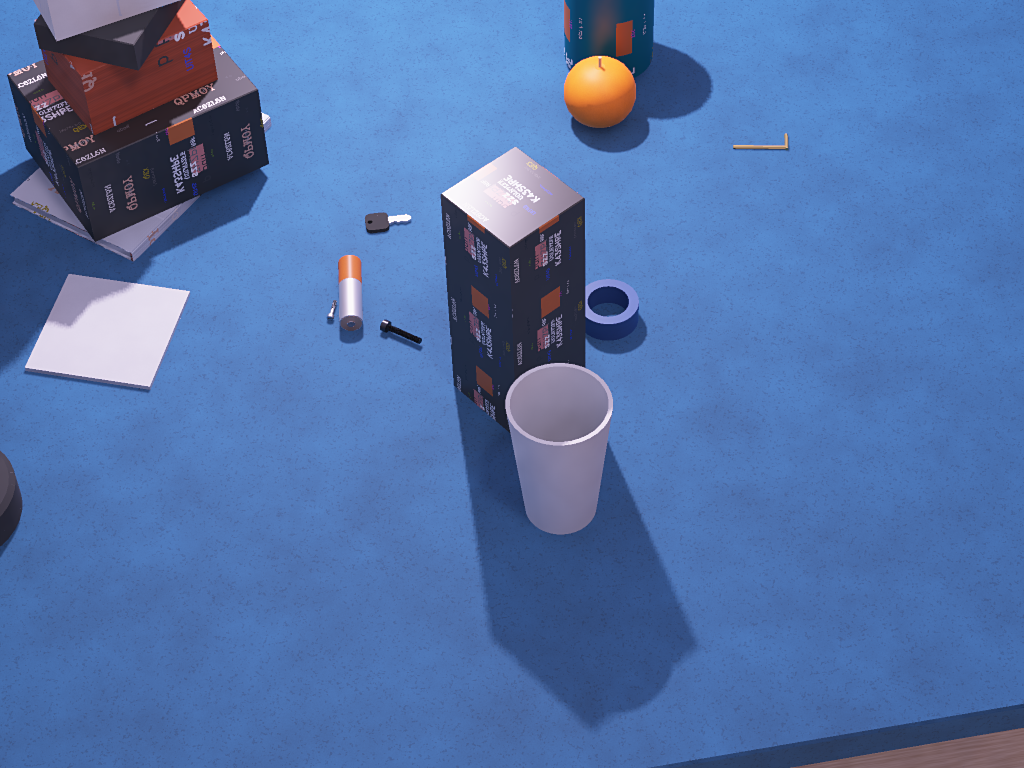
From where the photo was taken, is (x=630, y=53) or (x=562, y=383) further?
(x=630, y=53)

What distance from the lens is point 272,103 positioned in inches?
76.46

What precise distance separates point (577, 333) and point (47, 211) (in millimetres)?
472

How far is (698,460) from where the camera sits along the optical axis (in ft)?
5.50

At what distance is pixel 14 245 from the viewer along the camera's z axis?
6.037ft

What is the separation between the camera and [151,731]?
153.8 centimetres

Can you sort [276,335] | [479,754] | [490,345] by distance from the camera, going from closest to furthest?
[479,754], [490,345], [276,335]

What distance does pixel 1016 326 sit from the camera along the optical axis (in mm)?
1755

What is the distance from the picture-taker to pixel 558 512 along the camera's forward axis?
5.291ft

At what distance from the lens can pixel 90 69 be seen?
174.1cm

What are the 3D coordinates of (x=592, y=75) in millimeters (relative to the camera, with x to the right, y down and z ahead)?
(66, -253, 1874)

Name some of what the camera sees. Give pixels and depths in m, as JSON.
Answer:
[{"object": "cup", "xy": [559, 467], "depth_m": 1.565}]

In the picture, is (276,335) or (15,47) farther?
(15,47)

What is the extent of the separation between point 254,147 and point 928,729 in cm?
72.2

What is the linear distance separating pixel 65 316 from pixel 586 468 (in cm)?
46.3

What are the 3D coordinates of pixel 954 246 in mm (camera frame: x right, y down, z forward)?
(351, -109, 1812)

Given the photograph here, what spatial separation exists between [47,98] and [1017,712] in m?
0.88

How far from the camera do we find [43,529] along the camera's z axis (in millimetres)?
1652
